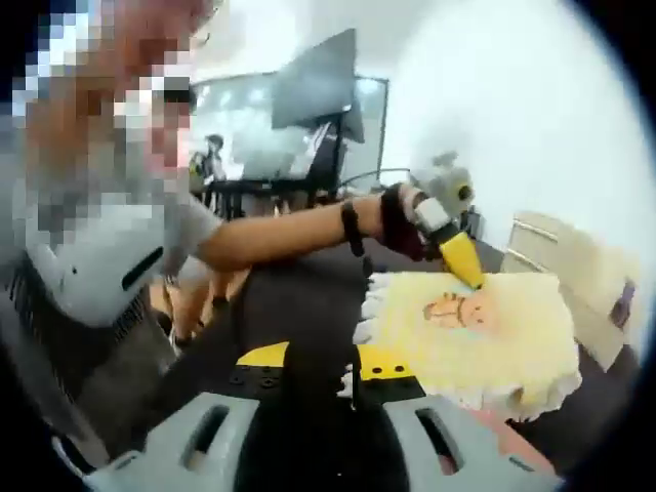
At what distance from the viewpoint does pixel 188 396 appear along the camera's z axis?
9.1 centimetres

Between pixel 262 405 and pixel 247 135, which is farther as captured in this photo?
pixel 247 135

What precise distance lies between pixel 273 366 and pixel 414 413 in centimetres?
6.2

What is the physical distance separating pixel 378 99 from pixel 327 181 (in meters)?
1.851

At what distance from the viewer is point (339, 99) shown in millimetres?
615

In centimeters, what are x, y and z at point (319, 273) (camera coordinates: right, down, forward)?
(-0.9, 3.8, 29.8)

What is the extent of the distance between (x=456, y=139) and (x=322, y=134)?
69.0 cm

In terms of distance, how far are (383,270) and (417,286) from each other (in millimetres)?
171

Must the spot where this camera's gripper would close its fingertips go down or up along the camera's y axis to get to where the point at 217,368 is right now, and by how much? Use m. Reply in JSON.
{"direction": "down", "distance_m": 0.032}

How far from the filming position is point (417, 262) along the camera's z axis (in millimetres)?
372

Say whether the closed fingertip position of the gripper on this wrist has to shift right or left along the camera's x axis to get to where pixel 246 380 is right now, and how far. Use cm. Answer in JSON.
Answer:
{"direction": "left", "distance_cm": 4.2}

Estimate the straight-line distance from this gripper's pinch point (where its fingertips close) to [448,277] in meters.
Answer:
0.098

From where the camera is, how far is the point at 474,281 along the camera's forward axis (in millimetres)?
139

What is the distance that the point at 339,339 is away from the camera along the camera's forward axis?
0.173 metres

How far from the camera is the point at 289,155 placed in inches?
95.27

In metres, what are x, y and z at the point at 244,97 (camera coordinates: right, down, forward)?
(-1.052, -1.911, 2.190)

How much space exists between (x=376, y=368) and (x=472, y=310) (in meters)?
0.092

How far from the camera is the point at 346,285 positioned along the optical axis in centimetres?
27.3

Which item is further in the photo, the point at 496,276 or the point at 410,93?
the point at 410,93

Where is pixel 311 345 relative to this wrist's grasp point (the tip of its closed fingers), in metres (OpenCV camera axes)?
(-0.023, 0.026, 0.035)

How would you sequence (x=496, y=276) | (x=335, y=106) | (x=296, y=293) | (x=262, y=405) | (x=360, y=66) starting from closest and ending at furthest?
(x=262, y=405)
(x=496, y=276)
(x=296, y=293)
(x=335, y=106)
(x=360, y=66)

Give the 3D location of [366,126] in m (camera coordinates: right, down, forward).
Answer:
(0.497, -1.458, 2.346)

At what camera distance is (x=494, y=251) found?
539 millimetres

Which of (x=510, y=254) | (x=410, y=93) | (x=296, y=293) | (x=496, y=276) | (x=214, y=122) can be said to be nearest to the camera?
(x=496, y=276)

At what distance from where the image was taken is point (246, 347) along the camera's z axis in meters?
0.149

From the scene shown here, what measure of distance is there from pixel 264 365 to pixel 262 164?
8.872ft

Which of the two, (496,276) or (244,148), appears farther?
(244,148)
